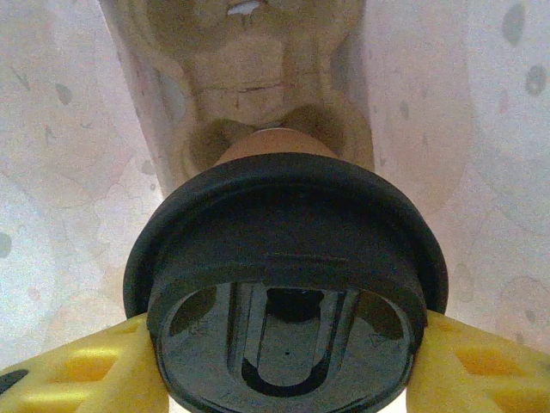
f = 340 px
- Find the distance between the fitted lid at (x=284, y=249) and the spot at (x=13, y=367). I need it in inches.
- Roughly 2.3 inches
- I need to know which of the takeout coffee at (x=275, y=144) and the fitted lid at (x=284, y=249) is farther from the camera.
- The takeout coffee
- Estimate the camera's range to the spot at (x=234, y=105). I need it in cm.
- Roughly 15.3 centimeters
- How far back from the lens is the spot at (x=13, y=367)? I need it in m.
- Roughly 0.065 meters
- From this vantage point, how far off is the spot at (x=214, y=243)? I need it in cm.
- Roughly 6.9 centimeters
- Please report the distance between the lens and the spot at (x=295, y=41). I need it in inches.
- Roughly 5.9 inches
